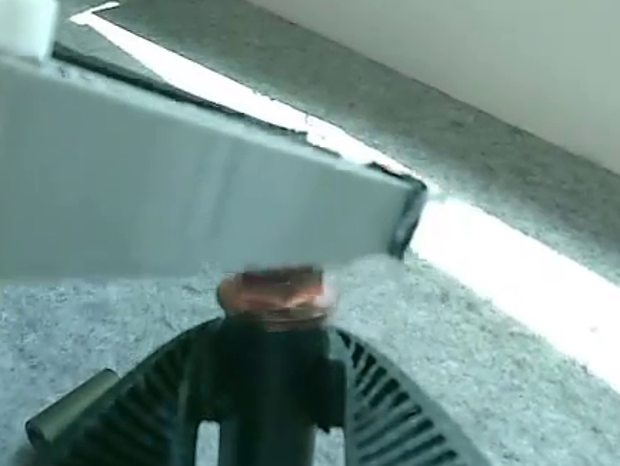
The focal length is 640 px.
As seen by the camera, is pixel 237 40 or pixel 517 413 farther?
pixel 237 40

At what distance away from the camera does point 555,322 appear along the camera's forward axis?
324 millimetres

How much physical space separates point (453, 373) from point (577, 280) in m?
0.11

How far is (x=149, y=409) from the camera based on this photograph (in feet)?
0.32

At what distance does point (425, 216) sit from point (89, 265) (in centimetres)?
32.4

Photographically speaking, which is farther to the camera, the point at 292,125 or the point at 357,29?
the point at 357,29

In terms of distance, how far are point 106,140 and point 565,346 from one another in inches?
11.32

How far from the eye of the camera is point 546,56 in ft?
1.54

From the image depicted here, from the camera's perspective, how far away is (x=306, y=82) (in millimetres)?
513

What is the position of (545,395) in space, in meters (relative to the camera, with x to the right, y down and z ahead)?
(0.103, 0.071, 0.285)

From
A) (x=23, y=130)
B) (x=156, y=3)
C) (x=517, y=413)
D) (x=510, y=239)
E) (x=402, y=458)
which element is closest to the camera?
(x=23, y=130)

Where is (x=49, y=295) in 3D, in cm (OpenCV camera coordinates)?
(-11.7, 2.8, 29.1)

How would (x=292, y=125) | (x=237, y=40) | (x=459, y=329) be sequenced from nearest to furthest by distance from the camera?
(x=459, y=329), (x=292, y=125), (x=237, y=40)

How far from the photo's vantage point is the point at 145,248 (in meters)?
0.08

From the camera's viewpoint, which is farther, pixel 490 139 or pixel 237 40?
pixel 237 40

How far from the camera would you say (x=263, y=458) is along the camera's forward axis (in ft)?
0.39

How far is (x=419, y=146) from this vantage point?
1.485 feet

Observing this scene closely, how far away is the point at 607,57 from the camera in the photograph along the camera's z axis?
17.41 inches

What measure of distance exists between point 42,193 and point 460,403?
239mm

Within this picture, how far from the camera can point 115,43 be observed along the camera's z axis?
52.3 cm

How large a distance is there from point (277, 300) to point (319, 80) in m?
0.43

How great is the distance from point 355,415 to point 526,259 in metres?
0.29

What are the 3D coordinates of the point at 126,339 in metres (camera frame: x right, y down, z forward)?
(-0.079, 0.045, 0.277)
